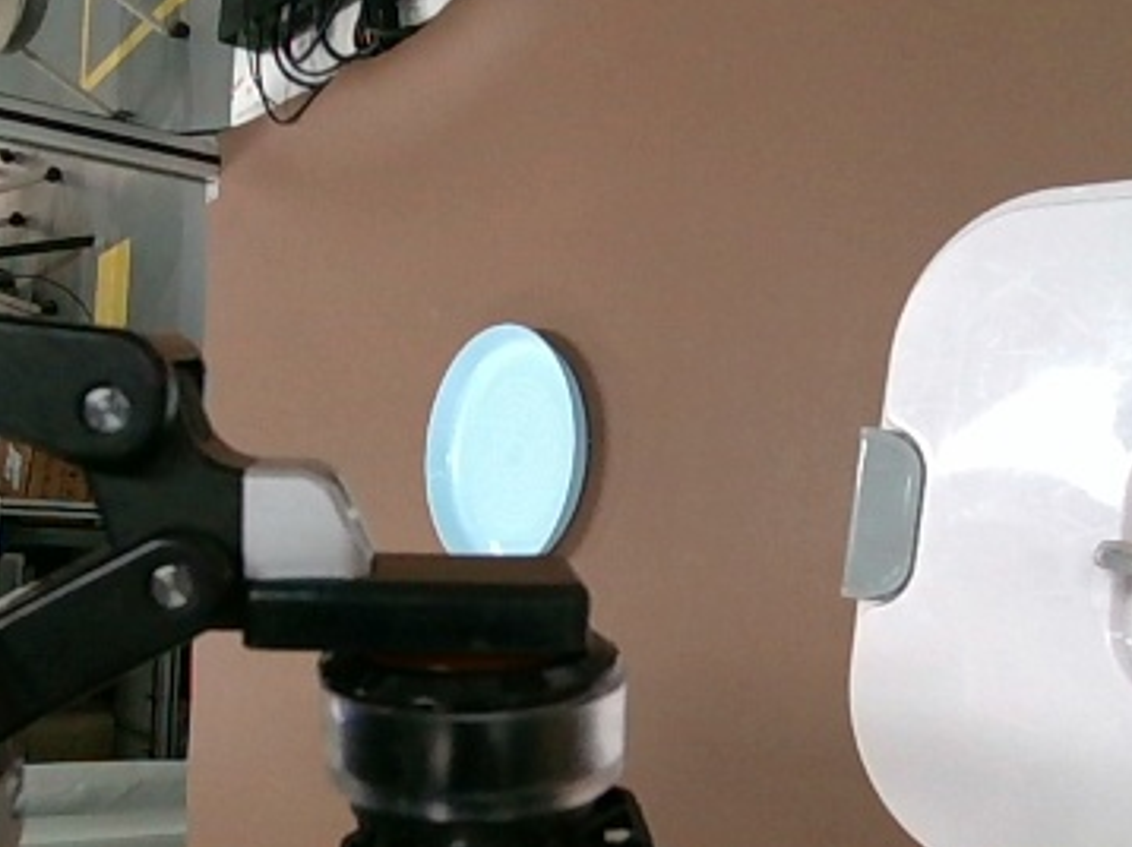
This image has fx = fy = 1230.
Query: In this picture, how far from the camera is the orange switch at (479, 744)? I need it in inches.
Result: 4.9 inches.
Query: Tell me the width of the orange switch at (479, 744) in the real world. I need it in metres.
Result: 0.016 metres.
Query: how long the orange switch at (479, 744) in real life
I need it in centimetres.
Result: 3.2 centimetres.
